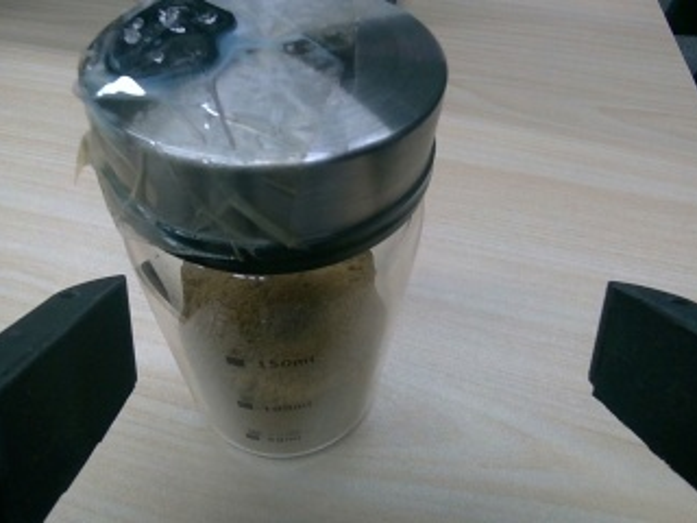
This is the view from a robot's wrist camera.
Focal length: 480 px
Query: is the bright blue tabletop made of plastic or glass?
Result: the tabletop isn't bright blue, it's a pale wood-grain colour.
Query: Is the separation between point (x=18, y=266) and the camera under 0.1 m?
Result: no
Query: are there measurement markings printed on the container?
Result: yes, there are
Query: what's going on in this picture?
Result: a clear container with a metal lid and some brown powder inside is standing on a table between two dark gripper jaws.
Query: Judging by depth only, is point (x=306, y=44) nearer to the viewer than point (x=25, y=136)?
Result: yes
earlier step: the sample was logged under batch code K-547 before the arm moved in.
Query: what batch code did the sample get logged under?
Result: K-547
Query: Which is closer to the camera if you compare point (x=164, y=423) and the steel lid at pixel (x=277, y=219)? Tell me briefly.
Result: Looks like the steel lid at pixel (x=277, y=219).
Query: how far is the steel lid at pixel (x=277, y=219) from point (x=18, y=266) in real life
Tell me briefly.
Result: Estimated: 0.142 m.
